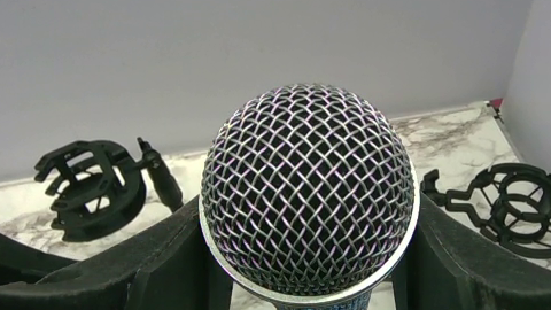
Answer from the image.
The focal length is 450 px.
**If this shot were displayed mirrored, like a selfie preview, is the black spider mount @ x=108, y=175 on the left or right of the microphone?
1: left
2: right**
2: right

**If a point cloud filter discards everything nearer than a cutoff distance, which of the microphone or the black spider mount could survive while the other is cut?
1: the black spider mount
2: the microphone**
1: the black spider mount

**Suppose I flip the picture like a mirror. Where does the microphone land relative to the black spider mount: left or right?
1: left
2: right**
1: left

**A time-of-flight sensor at the camera times light round trips. Which gives the longer round trip: the microphone or the black spider mount?
1: the microphone
2: the black spider mount**
2: the black spider mount

